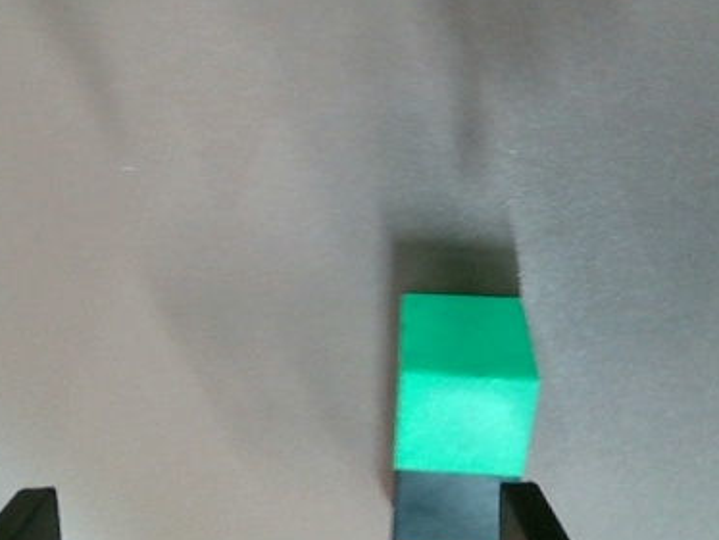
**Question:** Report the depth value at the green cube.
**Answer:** 183 millimetres.

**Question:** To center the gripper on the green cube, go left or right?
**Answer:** Right.

